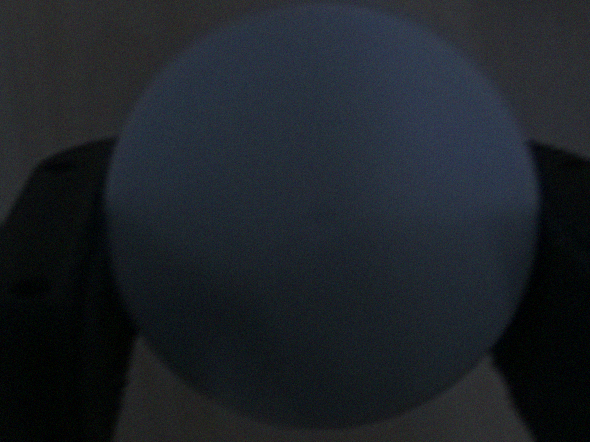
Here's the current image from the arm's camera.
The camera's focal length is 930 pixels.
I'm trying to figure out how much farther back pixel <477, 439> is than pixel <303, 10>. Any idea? 9.2 centimeters
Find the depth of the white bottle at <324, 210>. 8.2 centimeters
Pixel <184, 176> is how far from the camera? 8.3 centimeters
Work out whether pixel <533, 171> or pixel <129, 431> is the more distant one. pixel <129, 431>
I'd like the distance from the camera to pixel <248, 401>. 8.5 centimeters
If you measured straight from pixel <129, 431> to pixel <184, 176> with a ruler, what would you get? 10.8 centimeters
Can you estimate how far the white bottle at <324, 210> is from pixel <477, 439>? 10.9 centimeters
